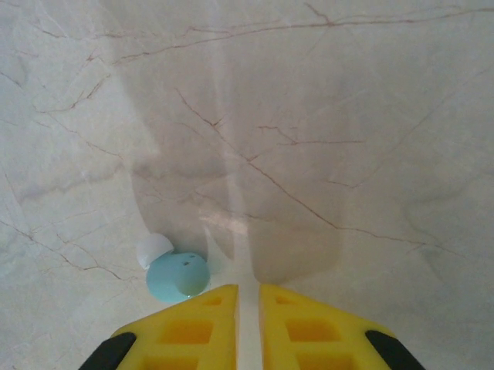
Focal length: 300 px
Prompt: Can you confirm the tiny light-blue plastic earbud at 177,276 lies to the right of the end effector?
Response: no

